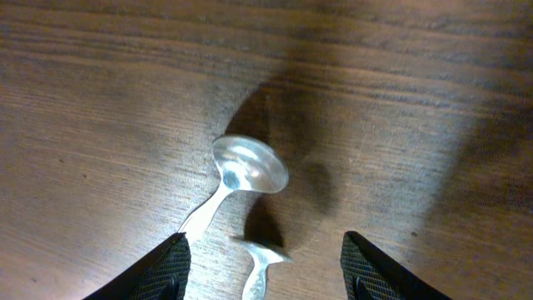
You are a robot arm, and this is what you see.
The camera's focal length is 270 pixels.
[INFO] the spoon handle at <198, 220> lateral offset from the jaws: Left by 1.3 inches.
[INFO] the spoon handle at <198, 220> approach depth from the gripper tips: 1.2 inches.
